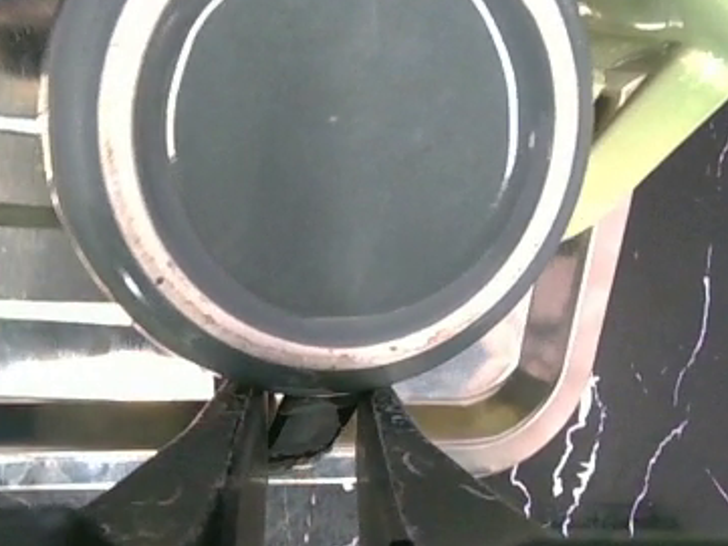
How much more depth does the spot at (605, 369) have than the spot at (25, 482)?
a) 2 cm
b) 4 cm
c) 1 cm
d) 7 cm
Answer: d) 7 cm
Give me the depth of the spot at (509, 146).
a) 12 cm
b) 7 cm
Answer: a) 12 cm
I'd like to know which is nearer the camera: the spot at (236, 25) or the spot at (555, 361).
a) the spot at (236, 25)
b) the spot at (555, 361)
Answer: a) the spot at (236, 25)
What's the spatial distance between the spot at (236, 25) and the spot at (509, 146)?
a) 10 cm
b) 4 cm
c) 45 cm
d) 21 cm
Answer: b) 4 cm
How far does the spot at (682, 301) lie from the point of view of this shot?
a) 26 cm
b) 15 cm
c) 9 cm
Answer: a) 26 cm
Quick one: depth of the spot at (597, 21)?
a) 13 cm
b) 8 cm
Answer: a) 13 cm
